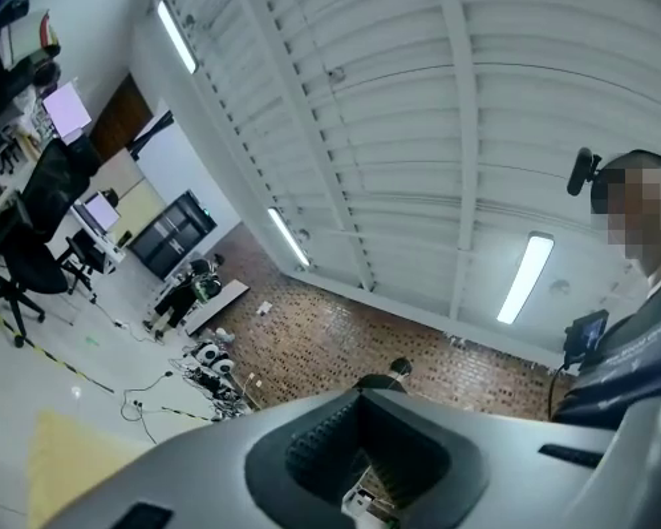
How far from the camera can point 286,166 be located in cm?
272.0

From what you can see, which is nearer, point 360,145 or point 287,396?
point 360,145

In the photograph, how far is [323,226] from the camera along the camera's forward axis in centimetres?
321.2

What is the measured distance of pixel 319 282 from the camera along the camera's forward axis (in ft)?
13.477

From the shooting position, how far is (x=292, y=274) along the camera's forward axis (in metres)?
4.603

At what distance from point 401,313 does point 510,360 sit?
168.5cm

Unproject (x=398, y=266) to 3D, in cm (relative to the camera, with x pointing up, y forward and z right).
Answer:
(-1.8, 280.2, 98.8)

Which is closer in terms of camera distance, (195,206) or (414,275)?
(414,275)

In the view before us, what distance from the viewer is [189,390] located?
6.134 ft

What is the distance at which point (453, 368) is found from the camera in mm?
2010

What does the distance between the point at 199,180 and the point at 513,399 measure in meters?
10.205

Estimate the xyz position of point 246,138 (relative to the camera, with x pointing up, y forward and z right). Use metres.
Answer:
(1.879, 2.731, -1.276)

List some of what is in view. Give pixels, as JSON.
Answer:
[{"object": "white ribbed ceiling", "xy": [483, 93]}]

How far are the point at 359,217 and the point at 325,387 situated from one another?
239.2 centimetres

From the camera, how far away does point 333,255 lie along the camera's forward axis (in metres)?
3.674

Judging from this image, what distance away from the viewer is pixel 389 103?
1393 millimetres

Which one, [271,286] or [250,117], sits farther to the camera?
[271,286]

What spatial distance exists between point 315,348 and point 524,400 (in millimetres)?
3002
